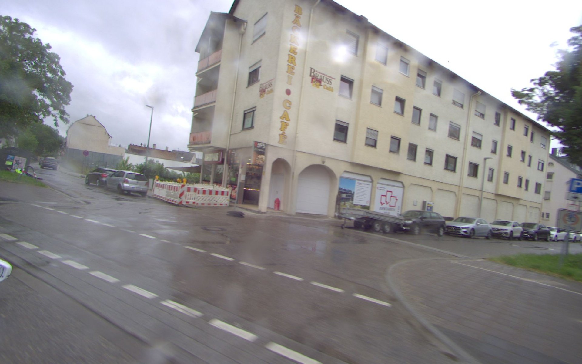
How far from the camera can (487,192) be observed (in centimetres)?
3037

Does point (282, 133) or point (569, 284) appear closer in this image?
point (569, 284)

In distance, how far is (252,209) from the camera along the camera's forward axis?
674 inches

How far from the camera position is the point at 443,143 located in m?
25.4

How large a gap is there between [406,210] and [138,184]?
1917 centimetres

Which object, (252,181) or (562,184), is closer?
(252,181)

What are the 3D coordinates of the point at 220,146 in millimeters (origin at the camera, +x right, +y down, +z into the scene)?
(-5058, -2933, 20952)

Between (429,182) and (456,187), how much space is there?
413 centimetres

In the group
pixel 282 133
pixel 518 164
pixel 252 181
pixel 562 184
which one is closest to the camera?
pixel 282 133

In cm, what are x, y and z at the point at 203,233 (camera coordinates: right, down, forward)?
(-239, 111, 804)

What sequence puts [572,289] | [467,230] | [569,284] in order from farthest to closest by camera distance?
1. [467,230]
2. [569,284]
3. [572,289]

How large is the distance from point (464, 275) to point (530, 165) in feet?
124

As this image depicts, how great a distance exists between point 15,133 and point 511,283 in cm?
4718

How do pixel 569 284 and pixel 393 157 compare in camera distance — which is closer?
pixel 569 284

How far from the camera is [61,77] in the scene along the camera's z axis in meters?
24.3

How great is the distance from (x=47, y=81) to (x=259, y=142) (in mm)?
18146

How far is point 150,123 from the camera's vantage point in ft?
87.8

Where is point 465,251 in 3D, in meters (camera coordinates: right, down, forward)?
(7.10, 2.41, 12.30)

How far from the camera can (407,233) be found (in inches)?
713

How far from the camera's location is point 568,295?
6.57m

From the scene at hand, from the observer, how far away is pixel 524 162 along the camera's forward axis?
3387 cm

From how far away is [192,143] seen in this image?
23.9 meters

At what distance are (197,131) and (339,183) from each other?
13.8m
